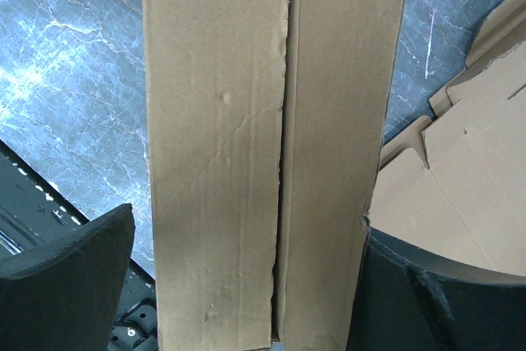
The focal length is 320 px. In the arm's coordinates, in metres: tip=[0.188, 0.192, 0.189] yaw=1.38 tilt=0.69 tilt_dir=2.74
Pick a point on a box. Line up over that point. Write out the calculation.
Box: at (268, 90)
Spot straight below the gripper: (224, 207)
Gap right in the image ≈ 0.018 m
Gap up in the image ≈ 0.053 m
Image right, in the arm's axes = (cos(yaw), sin(yaw)) = (cos(1.38), sin(1.38)) = (0.190, 0.982)
Image up, in the arm's axes = (-sin(yaw), cos(yaw)) = (-0.982, 0.190)
Move = gap right * image right + gap up * image up = 0.018 * (0.190, 0.982) + 0.053 * (-0.982, 0.190) = (-0.049, 0.028) m
Target = tip + move = (0.188, 0.192) + (-0.049, 0.028) = (0.139, 0.220) m
Distance to move = sqrt((-0.049)^2 + 0.028^2) = 0.056 m
Already lined up (within 0.02 m)? 0.056 >= 0.02, so no
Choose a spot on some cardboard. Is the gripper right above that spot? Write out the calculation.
Cardboard: at (459, 207)
Spot straight below the gripper: (224, 207)
Gap right in the image ≈ 0.320 m
Gap up in the image ≈ -0.076 m
Image right, in the arm's axes = (cos(yaw), sin(yaw)) = (cos(1.38), sin(1.38)) = (0.190, 0.982)
Image up, in the arm's axes = (-sin(yaw), cos(yaw)) = (-0.982, 0.190)
Move = gap right * image right + gap up * image up = 0.320 * (0.190, 0.982) + (-0.076) * (-0.982, 0.190) = (0.135, 0.300) m
Target = tip + move = (0.188, 0.192) + (0.135, 0.300) = (0.323, 0.492) m
Distance to move = sqrt(0.135^2 + 0.300^2) = 0.329 m
Lined up (within 0.02 m)? 0.329 >= 0.02, so no
